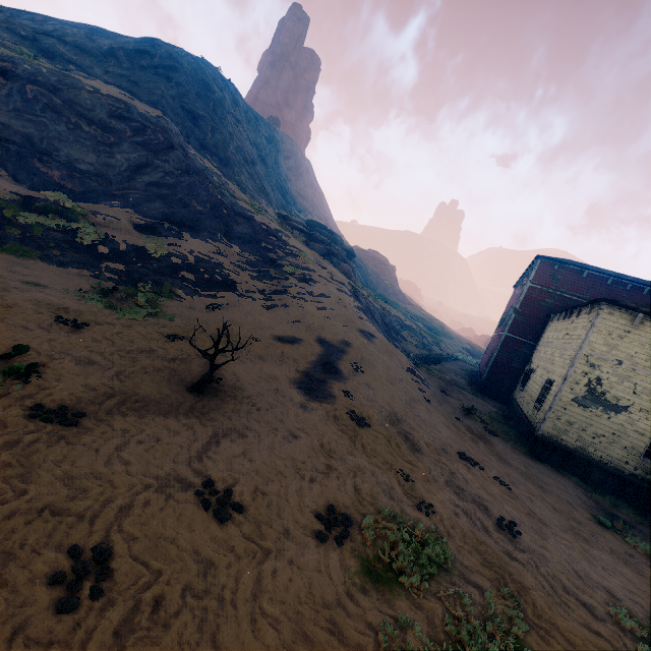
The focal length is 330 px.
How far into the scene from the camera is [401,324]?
1607 inches

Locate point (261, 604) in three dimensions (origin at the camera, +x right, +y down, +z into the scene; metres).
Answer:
(-0.74, 3.25, 3.79)

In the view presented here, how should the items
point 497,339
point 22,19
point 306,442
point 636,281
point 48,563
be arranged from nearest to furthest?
1. point 48,563
2. point 306,442
3. point 636,281
4. point 497,339
5. point 22,19

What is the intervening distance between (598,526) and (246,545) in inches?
433

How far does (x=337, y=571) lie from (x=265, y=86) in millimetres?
96209

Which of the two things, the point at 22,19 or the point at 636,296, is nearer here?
the point at 636,296

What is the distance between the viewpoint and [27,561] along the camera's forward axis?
331 cm

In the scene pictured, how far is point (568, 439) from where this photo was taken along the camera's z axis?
13.7 metres

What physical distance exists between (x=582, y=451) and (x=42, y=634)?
17.0 m

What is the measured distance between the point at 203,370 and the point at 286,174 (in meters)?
63.6

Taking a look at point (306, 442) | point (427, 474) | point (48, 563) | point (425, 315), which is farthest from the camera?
point (425, 315)

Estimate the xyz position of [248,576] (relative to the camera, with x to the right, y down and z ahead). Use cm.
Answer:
(-95, 310, 402)

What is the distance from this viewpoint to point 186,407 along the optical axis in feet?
23.6

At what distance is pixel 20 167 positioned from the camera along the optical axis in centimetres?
1744

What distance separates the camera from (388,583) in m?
4.75

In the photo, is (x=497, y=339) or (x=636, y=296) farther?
(x=497, y=339)

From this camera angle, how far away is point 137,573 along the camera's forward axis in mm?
3604

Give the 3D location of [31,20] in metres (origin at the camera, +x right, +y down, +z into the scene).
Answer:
(-28.30, -29.28, 31.28)

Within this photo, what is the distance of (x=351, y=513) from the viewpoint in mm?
5910

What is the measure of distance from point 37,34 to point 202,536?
43171 mm

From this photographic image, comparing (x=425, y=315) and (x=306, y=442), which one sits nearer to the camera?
(x=306, y=442)

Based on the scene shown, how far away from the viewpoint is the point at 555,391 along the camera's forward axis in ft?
46.3

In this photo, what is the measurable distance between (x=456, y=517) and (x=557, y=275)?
75.3ft
